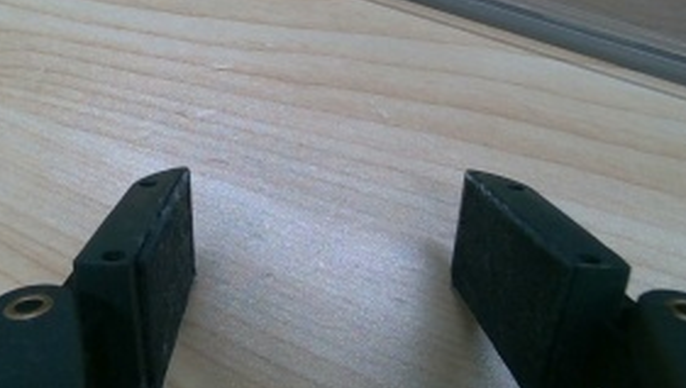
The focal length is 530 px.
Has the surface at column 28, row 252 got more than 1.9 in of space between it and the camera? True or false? True
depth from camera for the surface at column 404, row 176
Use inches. Roughly 4.8 in from the viewpoint.
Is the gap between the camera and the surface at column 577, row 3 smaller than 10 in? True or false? True
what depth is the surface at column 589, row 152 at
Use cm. The camera is 12.9 cm from the surface at column 589, row 152.
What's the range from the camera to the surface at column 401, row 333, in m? About 0.103 m.
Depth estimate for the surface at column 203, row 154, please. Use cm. Roughly 11.8 cm.
